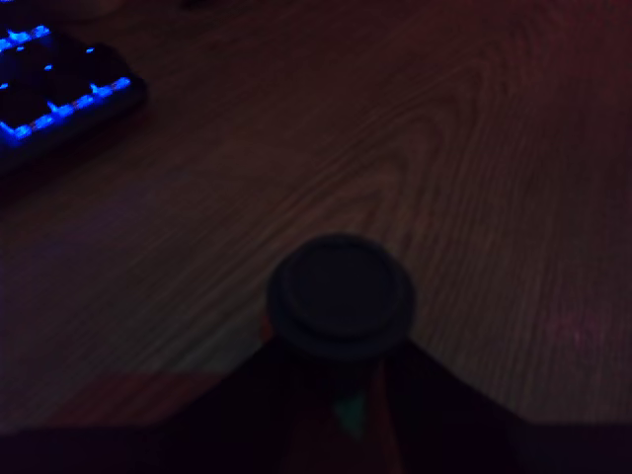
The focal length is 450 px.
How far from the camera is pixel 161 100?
0.746 ft

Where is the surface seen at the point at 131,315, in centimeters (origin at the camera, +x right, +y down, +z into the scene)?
(-5.7, 2.4, 13.9)

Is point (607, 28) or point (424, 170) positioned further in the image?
point (607, 28)

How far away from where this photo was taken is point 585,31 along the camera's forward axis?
31.9cm

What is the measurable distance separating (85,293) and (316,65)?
0.18 meters

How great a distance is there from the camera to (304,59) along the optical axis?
0.874 ft

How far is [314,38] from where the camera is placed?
0.29 m

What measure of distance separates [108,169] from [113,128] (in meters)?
0.03

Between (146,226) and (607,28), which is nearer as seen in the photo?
(146,226)

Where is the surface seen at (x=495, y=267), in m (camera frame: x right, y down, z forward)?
(0.064, 0.011, 0.161)

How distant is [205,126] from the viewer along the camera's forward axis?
213 mm

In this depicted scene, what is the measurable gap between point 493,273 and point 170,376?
0.367 feet

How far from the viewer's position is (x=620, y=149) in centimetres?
21.7

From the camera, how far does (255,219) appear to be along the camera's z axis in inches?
6.75

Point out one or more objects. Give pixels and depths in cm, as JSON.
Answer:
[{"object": "table", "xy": [474, 148], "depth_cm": 21.1}, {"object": "dark round coffee capsule", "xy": [341, 294], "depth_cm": 10.3}, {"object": "backlit keyboard", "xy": [49, 99], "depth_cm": 18.3}]

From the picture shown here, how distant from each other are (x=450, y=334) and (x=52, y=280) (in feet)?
0.42

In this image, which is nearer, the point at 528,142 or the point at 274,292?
the point at 274,292

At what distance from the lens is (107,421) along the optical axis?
118 mm
